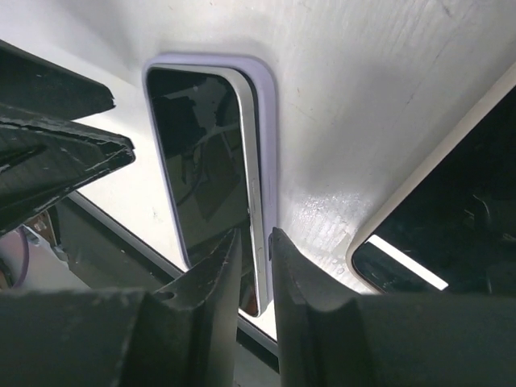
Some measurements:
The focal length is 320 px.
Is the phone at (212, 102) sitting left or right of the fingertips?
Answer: Left.
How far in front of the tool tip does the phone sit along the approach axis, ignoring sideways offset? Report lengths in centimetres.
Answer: Approx. 4.0 centimeters.
